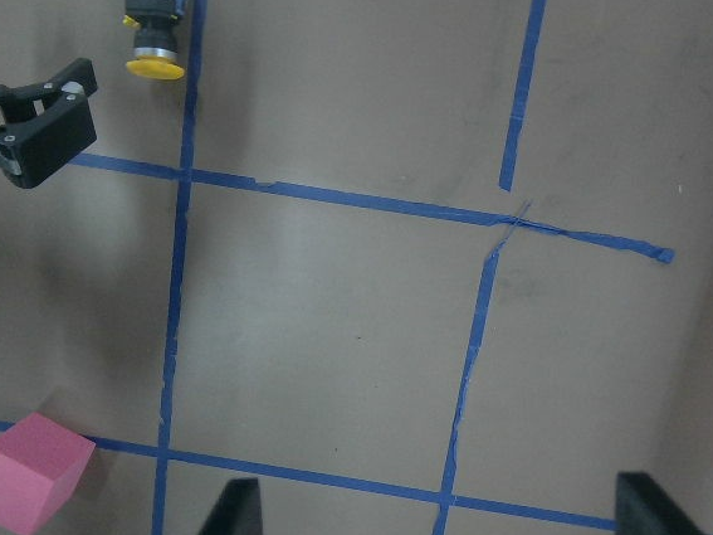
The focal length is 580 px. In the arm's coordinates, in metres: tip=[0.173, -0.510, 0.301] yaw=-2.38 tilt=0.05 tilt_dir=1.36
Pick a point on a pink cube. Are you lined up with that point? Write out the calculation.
Pink cube: pixel (38, 460)
Going straight down, the gripper lands at: (426, 300)
Error right in the picture ~ -0.301 m
Error up in the picture ~ -0.113 m
Picture right, in the arm's axes = (cos(yaw), sin(yaw)) = (cos(-2.38), sin(-2.38)) = (-0.724, -0.690)
Picture up, in the arm's axes = (-sin(yaw), cos(yaw)) = (0.690, -0.724)
Move = error right * picture right + error up * picture up = -0.301 * (-0.724, -0.690) + (-0.113) * (0.690, -0.724) = (0.140, 0.290) m
Goal = tip + move = (0.173, -0.510) + (0.140, 0.290) = (0.313, -0.220) m
Length of the move = sqrt(0.140**2 + 0.290**2) = 0.322 m
Lined up (within 0.02 m)? 0.322 >= 0.02, so no
